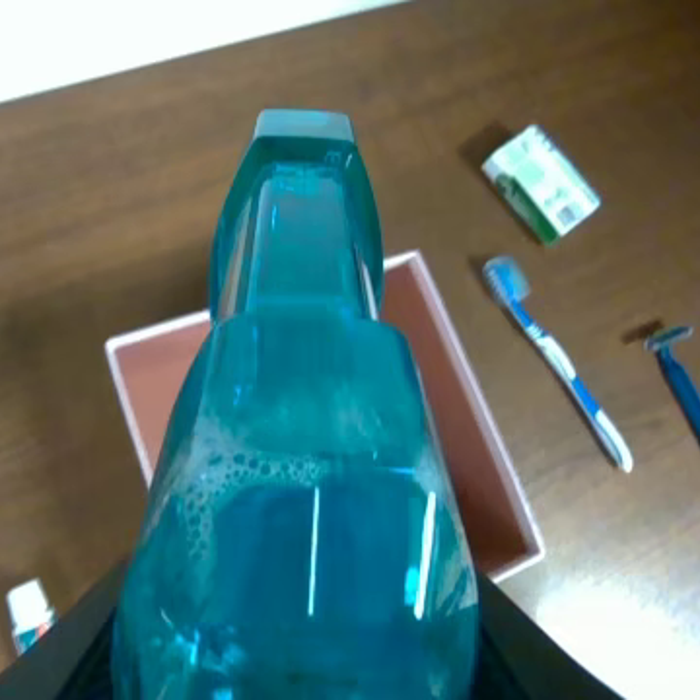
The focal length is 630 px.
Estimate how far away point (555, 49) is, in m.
0.58
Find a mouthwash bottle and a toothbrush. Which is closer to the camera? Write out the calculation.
Mouthwash bottle: pixel (302, 590), depth ~ 6.4 cm
Toothbrush: pixel (504, 279), depth ~ 48.6 cm
Depths: 6.4 < 48.6
Closer to the camera: mouthwash bottle
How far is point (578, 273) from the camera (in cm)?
52.0
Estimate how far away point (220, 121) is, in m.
0.49
